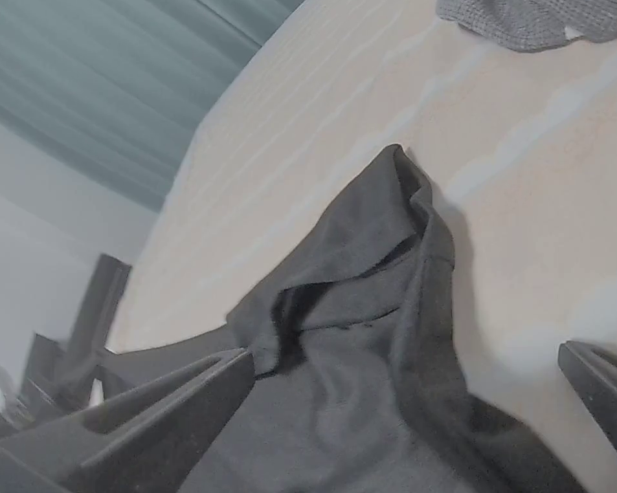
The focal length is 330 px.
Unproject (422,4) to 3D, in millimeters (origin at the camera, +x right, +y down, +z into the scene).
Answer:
(88, -204, 225)

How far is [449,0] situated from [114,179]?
2.59 metres

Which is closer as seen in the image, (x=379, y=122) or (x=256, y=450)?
(x=256, y=450)

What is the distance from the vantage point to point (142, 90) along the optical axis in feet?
5.29

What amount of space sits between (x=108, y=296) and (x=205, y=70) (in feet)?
5.22

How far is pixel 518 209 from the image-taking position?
10.5cm

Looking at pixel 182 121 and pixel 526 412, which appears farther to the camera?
pixel 182 121

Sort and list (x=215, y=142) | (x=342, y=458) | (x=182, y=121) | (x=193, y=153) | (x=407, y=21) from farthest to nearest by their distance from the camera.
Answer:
(x=182, y=121) > (x=193, y=153) > (x=215, y=142) > (x=407, y=21) > (x=342, y=458)

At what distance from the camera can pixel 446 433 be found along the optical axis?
0.283 feet

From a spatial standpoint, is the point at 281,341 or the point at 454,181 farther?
the point at 281,341

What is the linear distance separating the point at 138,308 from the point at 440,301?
2.256 ft

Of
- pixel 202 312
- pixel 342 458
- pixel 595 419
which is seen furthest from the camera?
pixel 202 312

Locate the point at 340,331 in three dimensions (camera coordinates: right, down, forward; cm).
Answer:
(1.4, 4.0, 15.8)

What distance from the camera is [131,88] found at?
5.267 feet

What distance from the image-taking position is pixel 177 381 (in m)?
0.08

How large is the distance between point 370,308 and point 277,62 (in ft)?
2.03

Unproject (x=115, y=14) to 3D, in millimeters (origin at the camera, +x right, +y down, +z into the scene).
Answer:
(-946, -978, 1248)

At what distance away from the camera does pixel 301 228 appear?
0.772ft

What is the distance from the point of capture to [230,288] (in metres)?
0.30

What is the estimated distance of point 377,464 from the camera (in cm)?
11.6

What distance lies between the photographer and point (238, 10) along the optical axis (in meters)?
1.20

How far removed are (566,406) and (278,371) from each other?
0.476ft

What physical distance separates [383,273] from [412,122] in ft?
0.30
